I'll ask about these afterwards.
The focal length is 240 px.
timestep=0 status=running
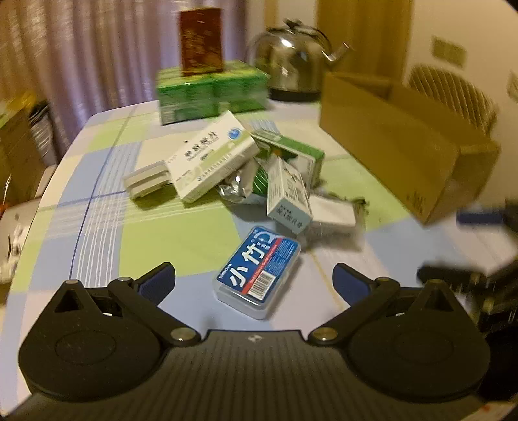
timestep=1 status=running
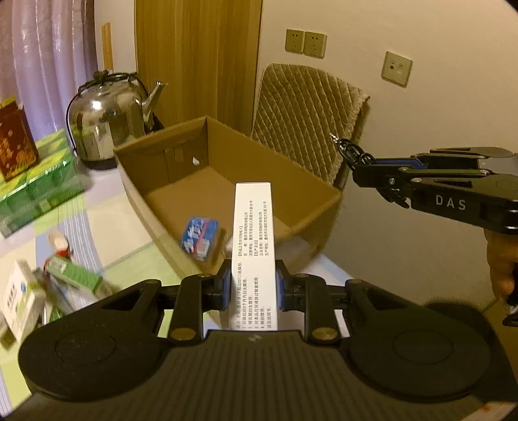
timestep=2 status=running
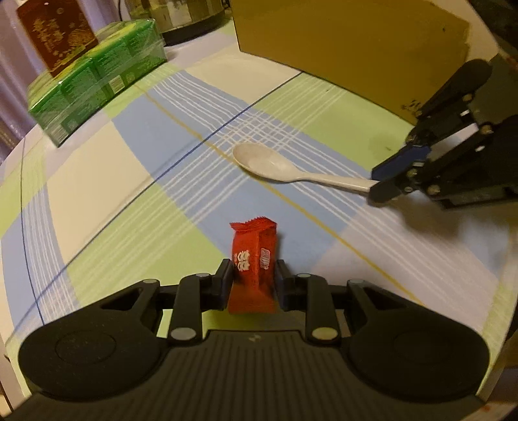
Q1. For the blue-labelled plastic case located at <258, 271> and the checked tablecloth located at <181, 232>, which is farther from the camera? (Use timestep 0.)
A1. That's the checked tablecloth.

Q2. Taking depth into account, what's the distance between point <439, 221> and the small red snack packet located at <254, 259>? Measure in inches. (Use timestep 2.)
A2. Around 6.9 inches, point to point.

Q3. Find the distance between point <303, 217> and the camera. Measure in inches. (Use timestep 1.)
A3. That's 15.5 inches.

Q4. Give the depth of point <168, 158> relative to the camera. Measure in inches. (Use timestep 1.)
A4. Looks like 18.3 inches.

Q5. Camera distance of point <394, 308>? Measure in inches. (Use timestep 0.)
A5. I'd say 3.0 inches.

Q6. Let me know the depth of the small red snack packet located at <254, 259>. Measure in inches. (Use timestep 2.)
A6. Maybe 5.7 inches.

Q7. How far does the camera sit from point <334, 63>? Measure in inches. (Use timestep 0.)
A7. About 23.4 inches.

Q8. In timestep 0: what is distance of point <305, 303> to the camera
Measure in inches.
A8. Somewhere near 8.7 inches.

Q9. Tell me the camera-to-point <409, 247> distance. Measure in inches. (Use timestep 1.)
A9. 29.2 inches from the camera.

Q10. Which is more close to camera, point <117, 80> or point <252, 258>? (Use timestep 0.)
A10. point <252, 258>

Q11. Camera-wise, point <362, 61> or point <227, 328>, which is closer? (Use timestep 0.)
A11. Point <227, 328>, I think.

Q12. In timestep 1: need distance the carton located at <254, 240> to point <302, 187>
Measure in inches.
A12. They're about 9.1 inches apart.

